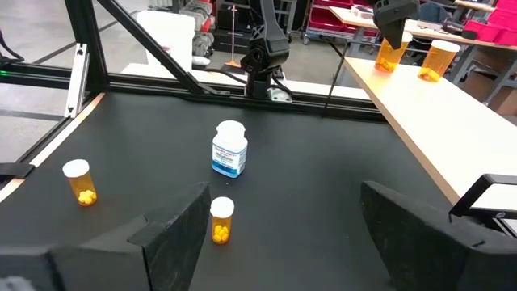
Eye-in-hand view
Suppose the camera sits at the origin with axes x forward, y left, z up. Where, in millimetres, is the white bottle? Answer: (390, 44, 7)
